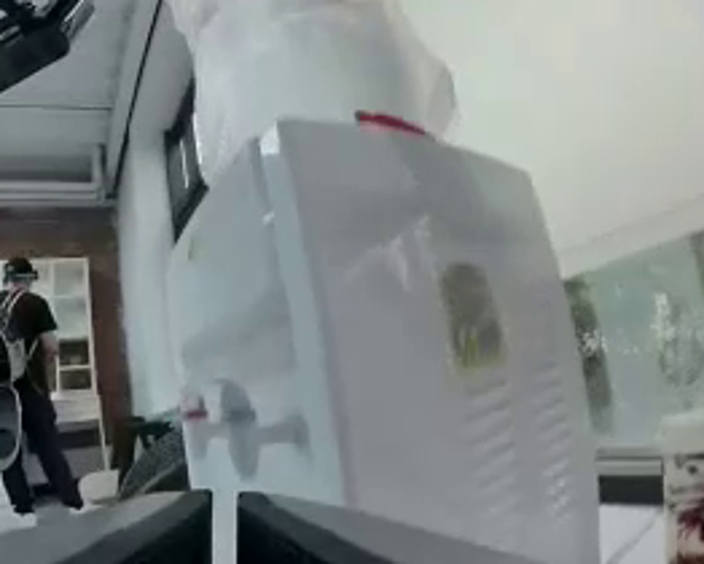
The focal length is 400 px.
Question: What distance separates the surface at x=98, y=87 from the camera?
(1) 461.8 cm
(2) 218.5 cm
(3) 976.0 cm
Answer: 2

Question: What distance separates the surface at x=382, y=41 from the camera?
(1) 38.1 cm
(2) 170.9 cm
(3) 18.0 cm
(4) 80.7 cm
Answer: 1

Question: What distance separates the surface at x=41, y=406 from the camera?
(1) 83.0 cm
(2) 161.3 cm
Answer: 2

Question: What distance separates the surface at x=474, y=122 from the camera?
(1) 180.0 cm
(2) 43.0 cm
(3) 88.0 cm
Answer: 3

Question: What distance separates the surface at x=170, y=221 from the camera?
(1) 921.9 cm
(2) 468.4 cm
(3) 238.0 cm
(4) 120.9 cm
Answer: 3

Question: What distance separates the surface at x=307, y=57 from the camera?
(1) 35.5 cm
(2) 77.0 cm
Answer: 1

